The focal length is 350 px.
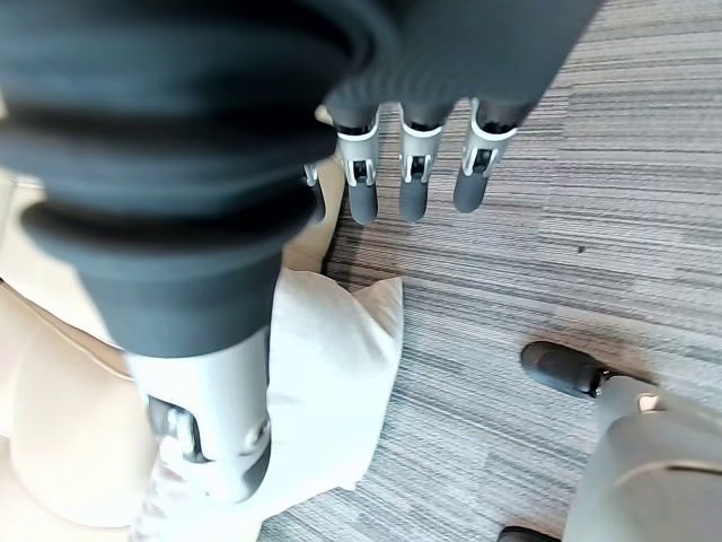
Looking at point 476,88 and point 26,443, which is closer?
point 476,88

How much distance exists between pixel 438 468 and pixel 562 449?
0.196 m

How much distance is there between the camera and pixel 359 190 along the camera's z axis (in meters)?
0.170

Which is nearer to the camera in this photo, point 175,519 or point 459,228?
point 175,519

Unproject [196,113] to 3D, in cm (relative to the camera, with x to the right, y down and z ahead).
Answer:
(-1.8, -2.1, 4.3)

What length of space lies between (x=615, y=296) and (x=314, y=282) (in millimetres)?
446

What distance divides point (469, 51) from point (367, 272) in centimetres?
66.7

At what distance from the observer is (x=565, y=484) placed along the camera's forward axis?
52.8 cm

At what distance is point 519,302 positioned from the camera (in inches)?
23.18

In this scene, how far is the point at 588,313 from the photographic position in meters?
0.543

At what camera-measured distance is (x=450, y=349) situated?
63.1cm

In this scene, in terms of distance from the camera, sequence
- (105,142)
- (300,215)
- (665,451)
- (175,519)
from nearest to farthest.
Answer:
(105,142) → (300,215) → (665,451) → (175,519)

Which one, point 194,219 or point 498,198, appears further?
point 498,198

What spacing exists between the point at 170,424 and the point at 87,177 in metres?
0.044

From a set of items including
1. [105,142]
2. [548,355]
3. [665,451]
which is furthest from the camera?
[548,355]

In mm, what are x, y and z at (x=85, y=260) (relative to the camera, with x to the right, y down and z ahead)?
(-33, -4, 46)

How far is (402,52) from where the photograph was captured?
0.061 meters

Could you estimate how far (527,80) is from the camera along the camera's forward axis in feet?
0.245

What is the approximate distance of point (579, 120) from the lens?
580 millimetres

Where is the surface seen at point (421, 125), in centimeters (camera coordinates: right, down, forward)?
(2.6, -5.5, 12.1)

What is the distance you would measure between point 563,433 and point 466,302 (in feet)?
0.795

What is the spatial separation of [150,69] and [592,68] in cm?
76.3

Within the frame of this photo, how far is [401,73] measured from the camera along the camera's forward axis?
68mm
